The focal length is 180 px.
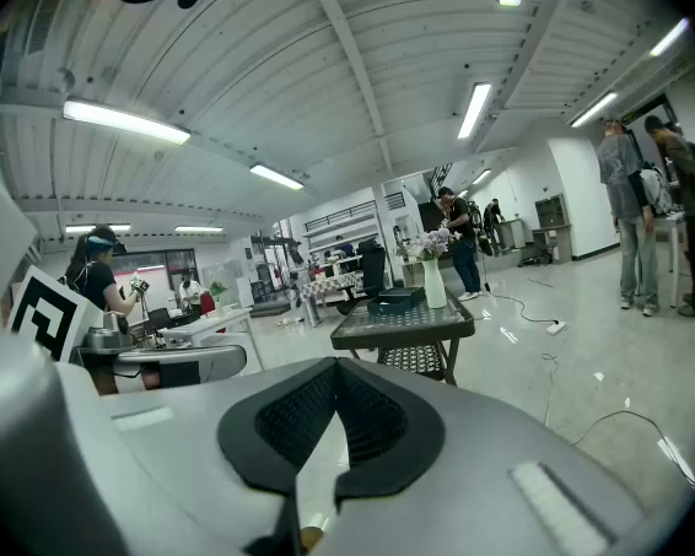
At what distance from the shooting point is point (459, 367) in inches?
51.95

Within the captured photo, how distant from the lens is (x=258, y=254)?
556.8cm

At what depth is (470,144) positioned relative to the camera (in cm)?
311.7

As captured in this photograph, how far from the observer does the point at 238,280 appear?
5.48 metres

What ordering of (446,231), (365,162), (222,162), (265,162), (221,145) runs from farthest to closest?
1. (365,162)
2. (265,162)
3. (222,162)
4. (221,145)
5. (446,231)

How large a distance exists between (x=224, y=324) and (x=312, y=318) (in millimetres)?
1876

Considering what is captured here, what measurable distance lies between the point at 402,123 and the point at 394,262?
107.52 inches

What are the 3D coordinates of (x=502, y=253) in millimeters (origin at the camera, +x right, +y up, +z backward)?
(4260, 638, -4256)

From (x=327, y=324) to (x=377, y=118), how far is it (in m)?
3.28

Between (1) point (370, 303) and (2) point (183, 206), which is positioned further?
(2) point (183, 206)

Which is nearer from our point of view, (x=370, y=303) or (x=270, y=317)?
(x=370, y=303)

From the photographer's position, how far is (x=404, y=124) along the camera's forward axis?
7.848 ft

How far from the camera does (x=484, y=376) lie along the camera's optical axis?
3.693 feet

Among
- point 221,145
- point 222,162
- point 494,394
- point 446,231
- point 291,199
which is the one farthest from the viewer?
point 291,199

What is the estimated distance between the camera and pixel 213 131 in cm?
154.6

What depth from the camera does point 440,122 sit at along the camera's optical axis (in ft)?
7.78

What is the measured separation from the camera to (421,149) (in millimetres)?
3236

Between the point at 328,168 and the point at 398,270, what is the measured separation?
266.2cm

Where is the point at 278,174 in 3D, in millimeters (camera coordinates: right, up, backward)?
(-1055, 1580, -2504)

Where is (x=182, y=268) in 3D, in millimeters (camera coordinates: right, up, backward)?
(-4991, 261, -4464)

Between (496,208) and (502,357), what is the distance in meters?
4.88

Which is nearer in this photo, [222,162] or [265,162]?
[222,162]

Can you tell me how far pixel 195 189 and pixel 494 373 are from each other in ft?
15.37
